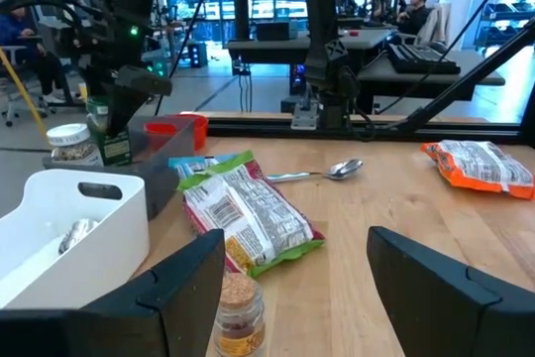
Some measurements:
### How far does the white tray at (9, 272) sit to either side of the jaws in mm? Leave out the unit. Count left as positive.
268

### I need to center on the small spice jar at (240, 326). Shift left or right?
left

### Could you tell me how far to the left or right the silver spoon at (342, 170) is from the fingers in mm? Leave out the unit. Use signs: + is left.
-106

### To line the tool tip up with the white tray at (9, 272), do you move up or down in the image?
down

### In the wrist cam, what up/down offset separates the end effector's pointing axis from the small spice jar at (240, 326) in mm? Leave out the unit. Count up as positive.
-114

### find the forward offset of the silver spoon at (342, 170) from the fingertips along the approach axis
I need it in mm. Leave out the unit.
364

